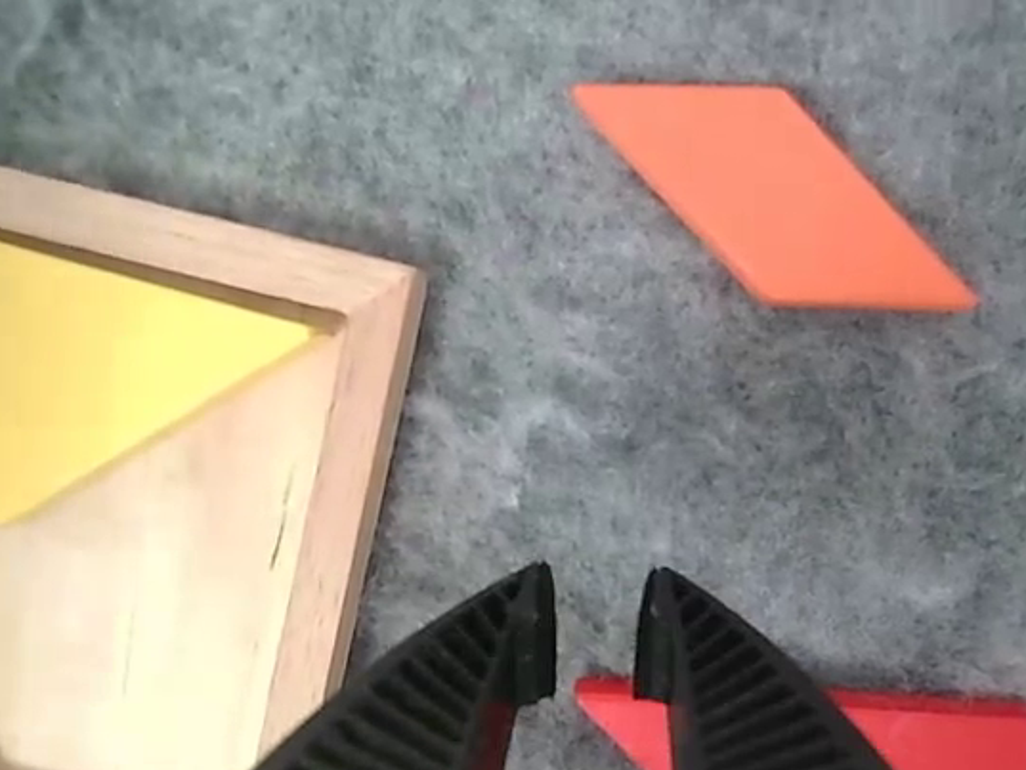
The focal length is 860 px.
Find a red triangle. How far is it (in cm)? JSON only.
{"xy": [946, 755], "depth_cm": 15.0}
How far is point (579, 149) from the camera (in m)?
0.152
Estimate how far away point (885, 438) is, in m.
0.152
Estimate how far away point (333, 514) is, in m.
0.152
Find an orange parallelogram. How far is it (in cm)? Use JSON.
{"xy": [776, 192], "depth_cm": 14.3}
